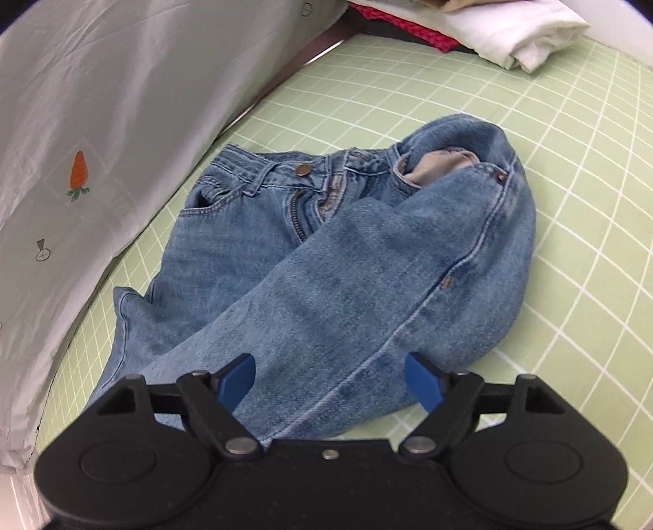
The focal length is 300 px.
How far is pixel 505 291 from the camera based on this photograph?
15.6cm

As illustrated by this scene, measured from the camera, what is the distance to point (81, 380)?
0.348m

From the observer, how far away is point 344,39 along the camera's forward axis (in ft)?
1.450

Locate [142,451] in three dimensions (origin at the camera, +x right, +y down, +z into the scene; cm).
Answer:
(-3.9, 3.5, 4.5)

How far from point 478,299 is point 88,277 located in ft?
1.779

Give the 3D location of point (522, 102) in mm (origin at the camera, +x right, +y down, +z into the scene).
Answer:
(213, -200, 247)

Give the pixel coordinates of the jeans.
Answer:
(367, 285)

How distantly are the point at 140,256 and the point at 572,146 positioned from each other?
22.11 inches

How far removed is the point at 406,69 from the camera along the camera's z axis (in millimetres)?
337

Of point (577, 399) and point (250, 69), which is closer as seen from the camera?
point (577, 399)

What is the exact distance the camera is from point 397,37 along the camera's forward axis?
37.7cm

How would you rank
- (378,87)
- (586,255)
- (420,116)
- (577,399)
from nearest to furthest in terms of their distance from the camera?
(577,399), (586,255), (420,116), (378,87)

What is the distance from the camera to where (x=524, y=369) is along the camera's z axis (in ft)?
0.540

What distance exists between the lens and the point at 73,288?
37.8 centimetres

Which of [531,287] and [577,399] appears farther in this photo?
[531,287]

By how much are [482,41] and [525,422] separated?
0.402 metres

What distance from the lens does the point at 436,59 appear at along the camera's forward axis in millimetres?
328

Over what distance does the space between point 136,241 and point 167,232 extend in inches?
3.60
